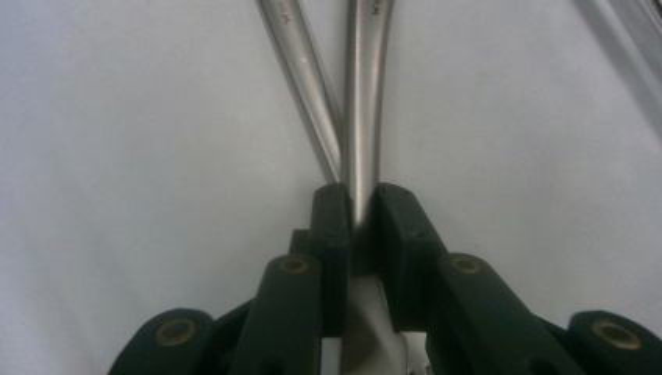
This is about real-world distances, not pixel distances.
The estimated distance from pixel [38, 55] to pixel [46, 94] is 1.4 cm.
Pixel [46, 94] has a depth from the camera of 11.2 cm.
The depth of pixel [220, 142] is 11.3 cm.
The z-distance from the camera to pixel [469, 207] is 11.5 cm.
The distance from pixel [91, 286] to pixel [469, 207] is 12.6 cm.
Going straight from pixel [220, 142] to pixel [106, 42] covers 5.2 cm.
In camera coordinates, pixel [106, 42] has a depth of 11.4 cm.
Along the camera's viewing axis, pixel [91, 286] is 10.8 cm out.
